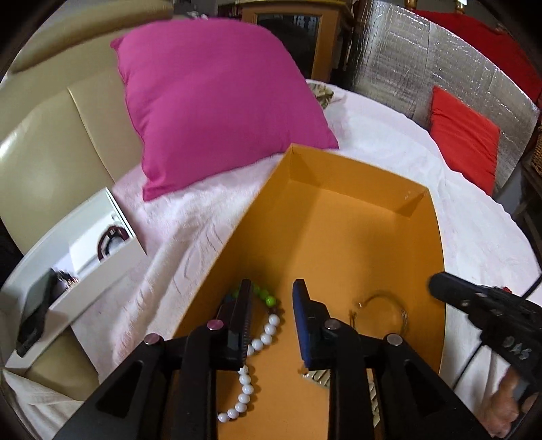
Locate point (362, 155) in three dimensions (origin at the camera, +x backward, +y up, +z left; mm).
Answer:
(-410, 170, -206)

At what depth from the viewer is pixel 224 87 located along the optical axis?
23.6cm

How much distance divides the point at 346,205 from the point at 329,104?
0.363 m

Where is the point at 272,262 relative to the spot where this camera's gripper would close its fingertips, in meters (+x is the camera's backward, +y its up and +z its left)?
(-0.083, 0.003, -0.003)

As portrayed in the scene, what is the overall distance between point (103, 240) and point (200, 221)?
133 millimetres

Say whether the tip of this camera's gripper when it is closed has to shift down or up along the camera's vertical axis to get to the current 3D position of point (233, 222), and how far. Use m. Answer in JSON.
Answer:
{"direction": "up", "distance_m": 0.046}

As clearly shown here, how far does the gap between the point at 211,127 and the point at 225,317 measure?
0.247 meters

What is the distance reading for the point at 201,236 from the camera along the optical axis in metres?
0.231

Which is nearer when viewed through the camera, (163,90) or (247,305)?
(247,305)

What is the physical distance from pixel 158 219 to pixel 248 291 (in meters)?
0.205

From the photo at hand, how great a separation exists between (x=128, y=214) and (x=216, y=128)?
17.3 centimetres

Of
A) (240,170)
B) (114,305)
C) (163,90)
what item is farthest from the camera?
(240,170)

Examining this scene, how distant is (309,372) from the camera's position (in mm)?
139

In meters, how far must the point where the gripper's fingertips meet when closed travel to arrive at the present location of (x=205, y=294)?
0.052

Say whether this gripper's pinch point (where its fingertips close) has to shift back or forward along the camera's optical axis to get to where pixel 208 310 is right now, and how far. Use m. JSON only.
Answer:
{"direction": "forward", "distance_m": 0.026}

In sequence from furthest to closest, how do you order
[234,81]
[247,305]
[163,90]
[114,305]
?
[234,81] → [163,90] → [114,305] → [247,305]

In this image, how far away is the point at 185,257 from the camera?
213mm

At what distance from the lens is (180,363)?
6.3 cm

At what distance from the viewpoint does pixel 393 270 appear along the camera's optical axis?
208mm

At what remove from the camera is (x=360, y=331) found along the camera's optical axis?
16.8 cm

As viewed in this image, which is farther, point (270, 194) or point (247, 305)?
point (270, 194)

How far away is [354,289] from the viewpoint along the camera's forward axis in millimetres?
195

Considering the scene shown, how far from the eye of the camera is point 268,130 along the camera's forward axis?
0.969 feet

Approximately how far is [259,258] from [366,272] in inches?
4.67

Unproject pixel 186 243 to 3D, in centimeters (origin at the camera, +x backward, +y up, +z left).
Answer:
(-22.2, -1.3, 9.4)

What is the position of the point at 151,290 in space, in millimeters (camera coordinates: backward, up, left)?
(-180, -60, 120)
